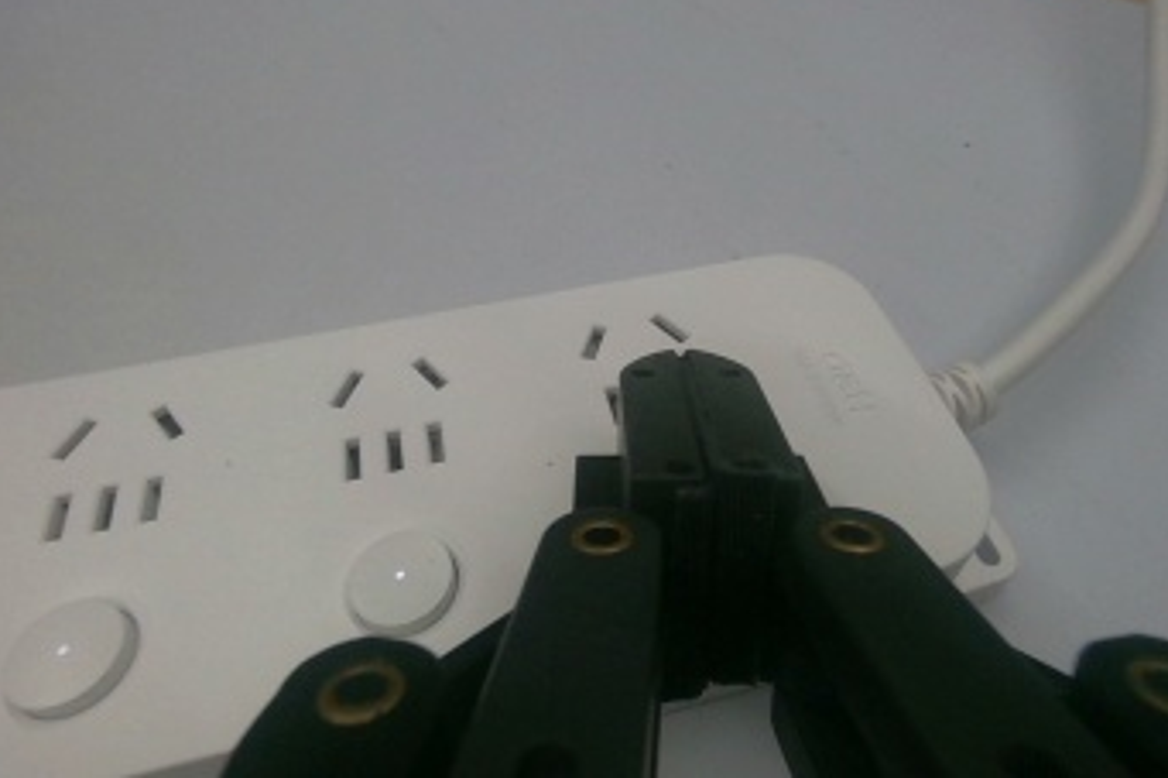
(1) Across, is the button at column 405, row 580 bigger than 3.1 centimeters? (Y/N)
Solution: N
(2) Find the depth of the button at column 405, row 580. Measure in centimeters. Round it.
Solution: 10 centimeters
